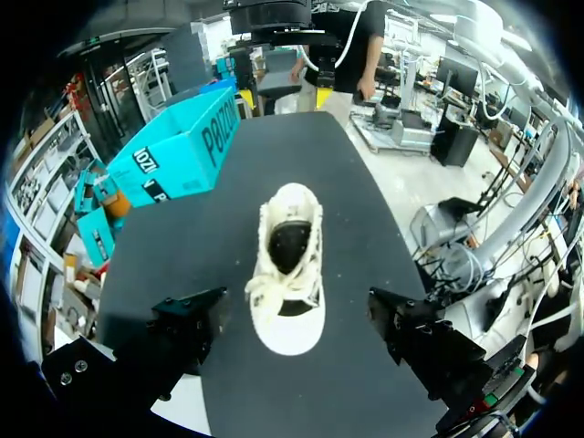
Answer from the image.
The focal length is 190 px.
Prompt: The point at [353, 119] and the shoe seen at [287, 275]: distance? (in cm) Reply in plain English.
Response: Somewhere around 240.8 centimetres.

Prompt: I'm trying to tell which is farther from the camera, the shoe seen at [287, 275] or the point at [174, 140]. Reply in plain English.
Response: the point at [174, 140]

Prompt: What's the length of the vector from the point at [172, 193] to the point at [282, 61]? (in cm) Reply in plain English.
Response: About 211.2 centimetres.

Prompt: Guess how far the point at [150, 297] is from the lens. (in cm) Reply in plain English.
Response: Maybe 25.9 centimetres.

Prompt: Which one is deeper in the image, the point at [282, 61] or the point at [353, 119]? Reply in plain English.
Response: Farther: the point at [353, 119]

